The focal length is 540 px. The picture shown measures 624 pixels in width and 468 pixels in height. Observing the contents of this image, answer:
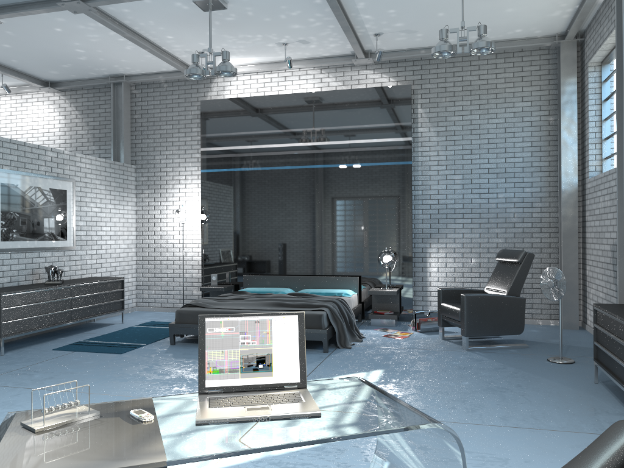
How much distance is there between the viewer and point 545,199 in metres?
7.63

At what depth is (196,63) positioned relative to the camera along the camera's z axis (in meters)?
6.25

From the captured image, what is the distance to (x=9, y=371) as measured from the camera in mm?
5171

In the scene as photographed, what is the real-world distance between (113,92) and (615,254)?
784cm

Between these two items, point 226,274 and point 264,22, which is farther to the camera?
point 226,274

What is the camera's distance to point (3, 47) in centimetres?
773

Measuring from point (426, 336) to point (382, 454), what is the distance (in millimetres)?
4818

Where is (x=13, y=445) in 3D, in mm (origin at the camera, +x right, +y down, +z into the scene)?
(-814, 575, 1471)

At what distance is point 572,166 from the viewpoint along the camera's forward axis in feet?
23.8

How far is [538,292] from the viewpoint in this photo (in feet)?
25.1

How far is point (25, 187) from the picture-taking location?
6892 mm

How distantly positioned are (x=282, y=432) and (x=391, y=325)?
6171 millimetres

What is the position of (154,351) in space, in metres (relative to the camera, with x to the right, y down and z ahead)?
(-1.75, 1.31, 6.00)

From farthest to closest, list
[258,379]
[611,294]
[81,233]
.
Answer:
1. [81,233]
2. [611,294]
3. [258,379]

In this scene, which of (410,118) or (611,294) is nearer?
(611,294)

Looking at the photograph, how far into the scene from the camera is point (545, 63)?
7628 millimetres

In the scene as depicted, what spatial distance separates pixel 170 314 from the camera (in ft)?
29.0

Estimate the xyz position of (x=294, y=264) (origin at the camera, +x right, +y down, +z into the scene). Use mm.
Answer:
(-271, 479, 8420)

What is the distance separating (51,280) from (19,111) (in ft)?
14.8

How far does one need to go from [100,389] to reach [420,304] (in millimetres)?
4899

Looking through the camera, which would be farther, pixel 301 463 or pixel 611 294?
pixel 611 294

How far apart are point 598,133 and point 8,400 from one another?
7186 millimetres

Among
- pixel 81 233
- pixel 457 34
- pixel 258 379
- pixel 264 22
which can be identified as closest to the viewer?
pixel 258 379
